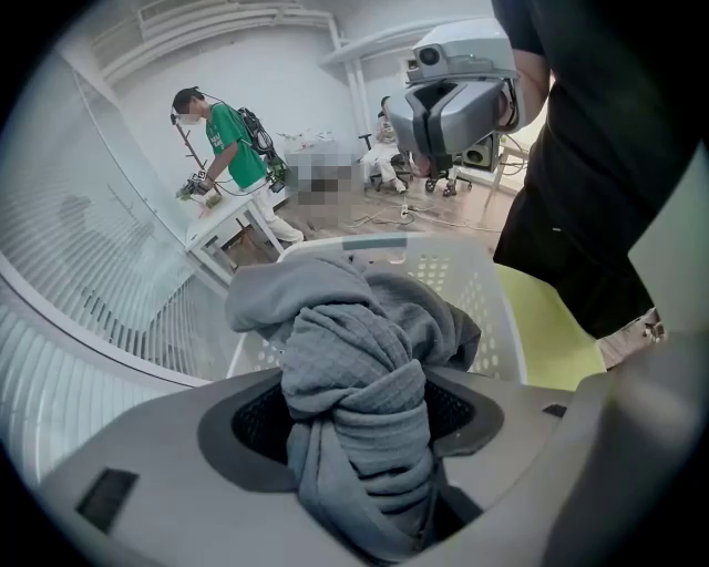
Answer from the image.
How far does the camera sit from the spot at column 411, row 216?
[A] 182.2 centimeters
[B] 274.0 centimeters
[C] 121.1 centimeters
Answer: A
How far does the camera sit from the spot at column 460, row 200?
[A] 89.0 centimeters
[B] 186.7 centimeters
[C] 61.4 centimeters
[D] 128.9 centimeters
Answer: B
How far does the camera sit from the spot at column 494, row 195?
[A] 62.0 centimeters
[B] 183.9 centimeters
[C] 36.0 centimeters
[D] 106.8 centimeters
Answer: B
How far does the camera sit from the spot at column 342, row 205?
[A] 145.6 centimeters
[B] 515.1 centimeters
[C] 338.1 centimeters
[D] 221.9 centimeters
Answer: D
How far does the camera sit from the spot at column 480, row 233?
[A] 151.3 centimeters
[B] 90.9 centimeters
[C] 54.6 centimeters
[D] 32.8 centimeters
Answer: A
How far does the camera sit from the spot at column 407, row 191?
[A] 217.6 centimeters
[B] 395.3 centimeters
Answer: A
